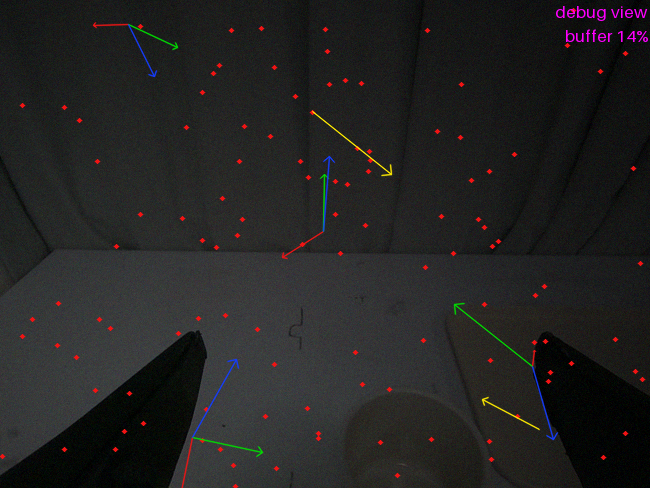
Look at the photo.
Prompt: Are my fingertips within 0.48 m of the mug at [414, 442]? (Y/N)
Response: Y

